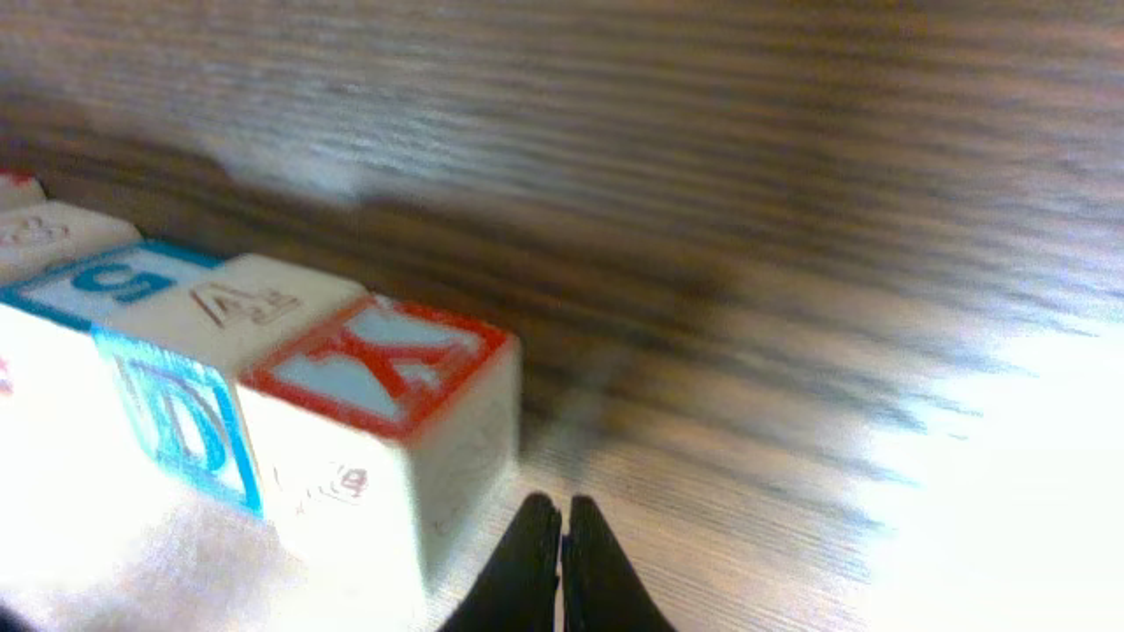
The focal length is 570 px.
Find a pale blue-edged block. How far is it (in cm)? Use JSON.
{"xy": [181, 343], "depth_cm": 8.4}
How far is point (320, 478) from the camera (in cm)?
7.9
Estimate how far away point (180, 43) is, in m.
0.095
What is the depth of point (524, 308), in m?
0.091
